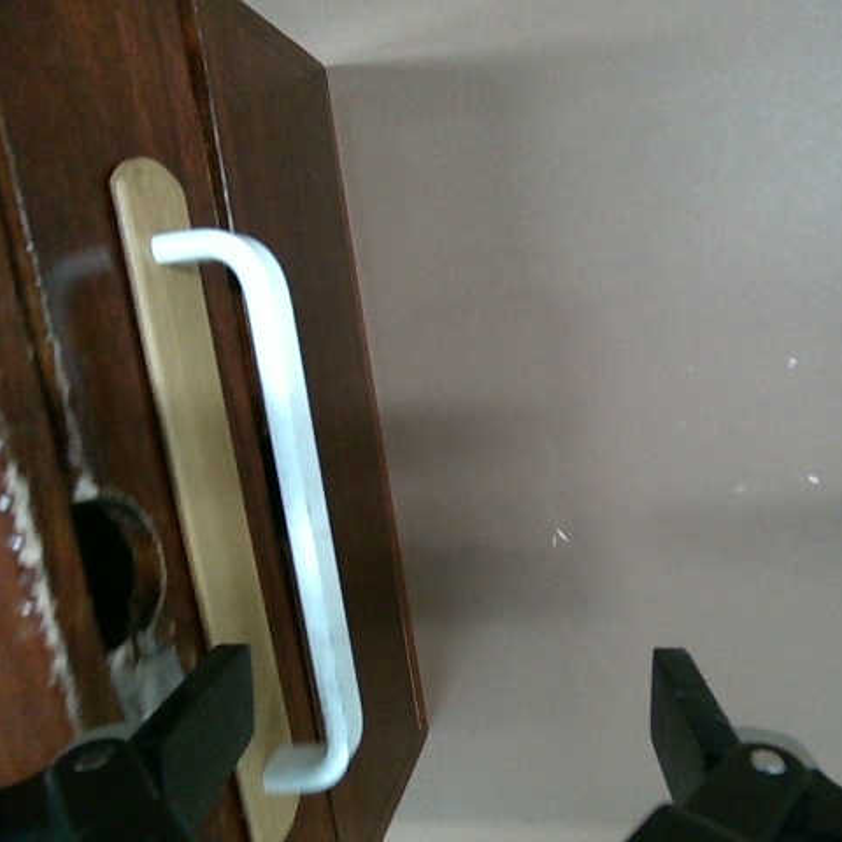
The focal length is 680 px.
Prompt: What lateral correction lines the TCP up with the white U-shaped bar handle (millimetres)? Return JSON. Use signs: + is right.
Response: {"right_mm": -46}

Prompt: How far forward is the white U-shaped bar handle, measured from the fingertips along where the gripper points (millimetres)? Return JSON.
Response: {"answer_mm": 33}

Prompt: Looking at the wrist camera feed, what's the up/down separation between the white U-shaped bar handle and the gripper's pointing line (millimetres)? Return JSON. Count up as positive.
Response: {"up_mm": -43}

